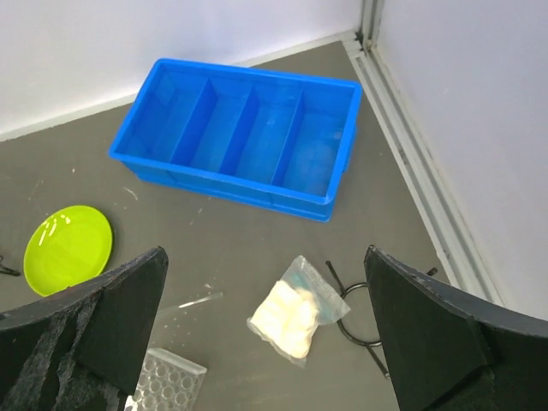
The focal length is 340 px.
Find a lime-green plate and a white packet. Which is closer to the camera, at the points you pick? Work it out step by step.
Lime-green plate: pixel (67, 253), depth ≈ 53.7 cm
White packet: pixel (301, 303), depth ≈ 42.7 cm
Comparison: 42.7 < 53.7
Answer: white packet
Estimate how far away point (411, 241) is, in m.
0.473
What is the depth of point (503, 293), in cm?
42.3
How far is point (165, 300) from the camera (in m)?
0.491
